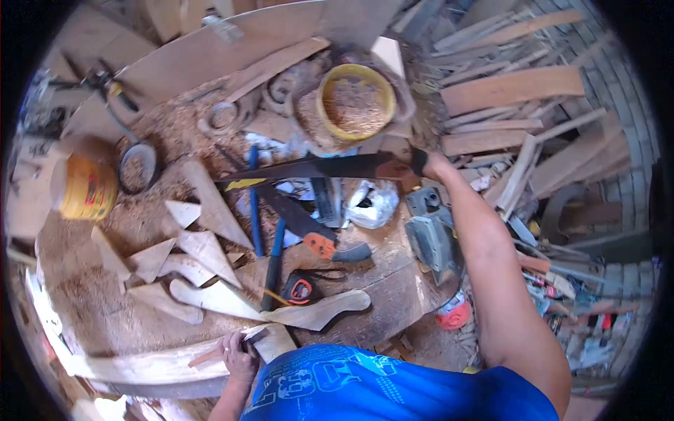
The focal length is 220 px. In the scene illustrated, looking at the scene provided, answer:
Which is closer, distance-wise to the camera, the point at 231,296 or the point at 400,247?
the point at 231,296

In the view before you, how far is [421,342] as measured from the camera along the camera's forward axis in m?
1.376

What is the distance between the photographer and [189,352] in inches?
14.96

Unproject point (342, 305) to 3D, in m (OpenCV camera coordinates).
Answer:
(0.013, 0.216, 0.479)

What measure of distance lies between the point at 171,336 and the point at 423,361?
6.103 ft

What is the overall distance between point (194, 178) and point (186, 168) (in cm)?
4.1

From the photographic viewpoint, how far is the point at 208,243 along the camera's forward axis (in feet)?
1.358

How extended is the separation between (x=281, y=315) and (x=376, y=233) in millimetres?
307

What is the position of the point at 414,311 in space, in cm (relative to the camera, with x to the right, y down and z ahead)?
(22.8, 28.7, 55.5)

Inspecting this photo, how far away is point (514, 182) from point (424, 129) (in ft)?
2.593

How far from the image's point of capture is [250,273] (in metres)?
0.465

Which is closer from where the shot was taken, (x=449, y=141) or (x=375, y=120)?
(x=375, y=120)

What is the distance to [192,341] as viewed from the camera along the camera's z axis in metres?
0.414

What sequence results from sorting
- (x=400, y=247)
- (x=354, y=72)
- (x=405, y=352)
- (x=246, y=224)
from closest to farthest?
(x=354, y=72) → (x=246, y=224) → (x=400, y=247) → (x=405, y=352)

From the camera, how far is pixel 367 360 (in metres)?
0.276

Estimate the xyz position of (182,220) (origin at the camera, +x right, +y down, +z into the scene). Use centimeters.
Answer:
(-36.5, 1.6, 41.6)

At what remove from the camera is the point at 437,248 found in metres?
0.475

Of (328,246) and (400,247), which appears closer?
(328,246)

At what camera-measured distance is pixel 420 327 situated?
132.4 centimetres

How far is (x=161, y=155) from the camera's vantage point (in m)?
0.407

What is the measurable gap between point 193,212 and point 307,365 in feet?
1.296

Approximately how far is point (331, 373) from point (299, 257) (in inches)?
11.03

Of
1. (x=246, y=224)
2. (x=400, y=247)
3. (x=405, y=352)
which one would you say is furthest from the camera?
(x=405, y=352)
